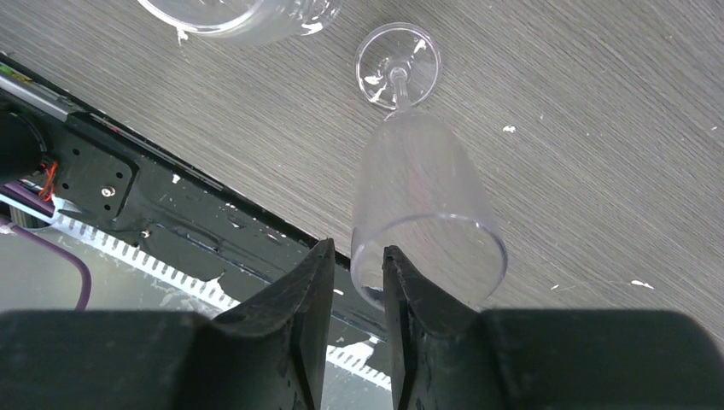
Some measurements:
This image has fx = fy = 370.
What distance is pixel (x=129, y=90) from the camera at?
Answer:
The camera is 31.2 centimeters from pixel (x=129, y=90).
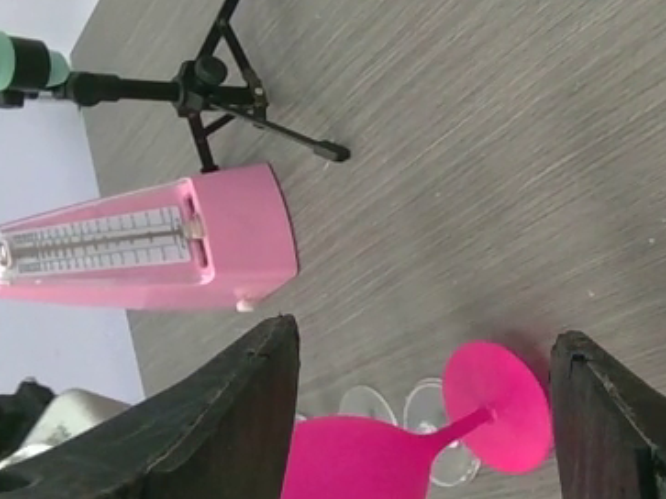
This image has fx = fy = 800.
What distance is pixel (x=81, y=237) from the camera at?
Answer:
The camera is 55.2 centimeters from pixel (x=81, y=237).
